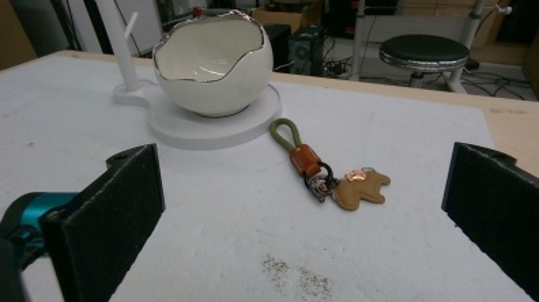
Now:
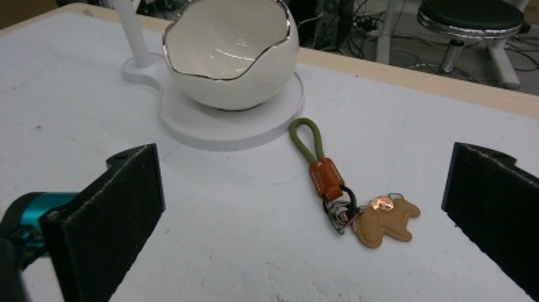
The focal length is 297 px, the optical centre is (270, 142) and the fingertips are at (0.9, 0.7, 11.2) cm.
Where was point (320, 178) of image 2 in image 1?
[300, 159]
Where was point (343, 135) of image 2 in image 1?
[318, 130]
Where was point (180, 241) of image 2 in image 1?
[173, 221]
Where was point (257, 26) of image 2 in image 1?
[235, 45]
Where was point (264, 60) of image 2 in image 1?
[243, 64]
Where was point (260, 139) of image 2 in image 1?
[244, 137]
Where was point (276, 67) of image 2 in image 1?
[254, 72]
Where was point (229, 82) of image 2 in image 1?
[213, 83]
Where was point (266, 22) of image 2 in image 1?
[242, 41]
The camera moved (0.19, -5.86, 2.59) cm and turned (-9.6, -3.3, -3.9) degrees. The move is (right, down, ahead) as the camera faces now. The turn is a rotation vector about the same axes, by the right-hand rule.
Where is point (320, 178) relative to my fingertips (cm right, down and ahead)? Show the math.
Match in image 1: (300, 159)
Lens distortion: small
Without the rotation = (300, 159) rotated by (9.6, 3.3, 3.9) degrees = (318, 112)
Disparity in y = 112 − 178 = -66 px
Pixels from centre = 112 − 142 = -30 px
Depth = (focal length × move down − pixels from centre × move ahead) ÷ disparity = (297 × (-5.86) − (-30) × 2.59) ÷ (-66) = (-1740.42 − (-77.7)) ÷ (-66) = -1662.72 ÷ (-66) = 25.2 cm
Right of the camera = (x − centre x) × depth ÷ focal length = (320 − 270) × 25.2 ÷ 297 = 4.2 cm
Down from the camera = (y − centre y) × depth ÷ focal length = (178 − 142) × 25.2 ÷ 297 = 3.1 cm
From the fingertips = (right, down, depth) − fingertips = (4.2, 3.1, 25.2) − (0.9, 0.7, 11.2) = (3.3, 2.4, 14.0) cm
Between the fingers? no
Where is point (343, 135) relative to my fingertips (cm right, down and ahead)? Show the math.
Match in image 1: (318, 130)
Lens distortion: small
Without the rotation = (318, 130) rotated by (9.6, 3.3, 3.9) degrees = (339, 83)
Disparity in y = 83 − 135 = -52 px
Pixels from centre = 83 − 142 = -59 px
Depth = (focal length × move down − pixels from centre × move ahead) ÷ disparity = (297 × (-5.86) − (-59) × 2.59) ÷ (-52) = (-1740.42 − (-152.81)) ÷ (-52) = -1587.61 ÷ (-52) = 30.5 cm
Right of the camera = (x − centre x) × depth ÷ focal length = (343 − 270) × 30.5 ÷ 297 = 7.5 cm
Down from the camera = (y − centre y) × depth ÷ focal length = (135 − 142) × 30.5 ÷ 297 = -0.7 cm
From the fingertips = (right, down, depth) − fingertips = (7.5, -0.7, 30.5) − (0.9, 0.7, 11.2) = (6.6, -1.4, 19.3) cm
Between the fingers? no
